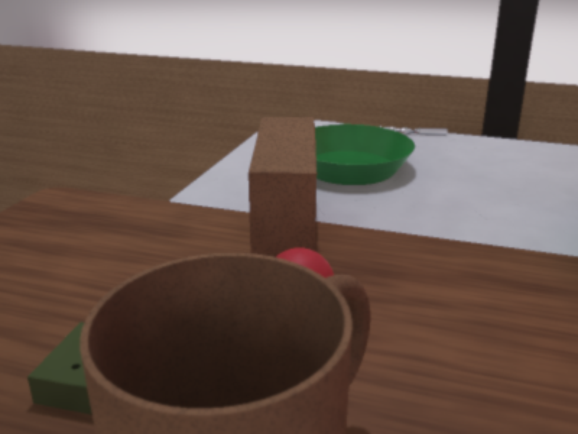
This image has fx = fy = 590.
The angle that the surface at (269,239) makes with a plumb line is 0°.
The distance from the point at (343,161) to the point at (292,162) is 199 millimeters.
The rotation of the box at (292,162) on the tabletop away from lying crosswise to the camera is 88°.
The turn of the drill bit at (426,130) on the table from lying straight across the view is 3°.
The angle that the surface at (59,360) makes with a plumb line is 90°.
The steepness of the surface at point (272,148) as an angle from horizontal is 0°.
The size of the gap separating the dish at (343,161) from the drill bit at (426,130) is 57 millimeters.
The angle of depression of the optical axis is 26°.
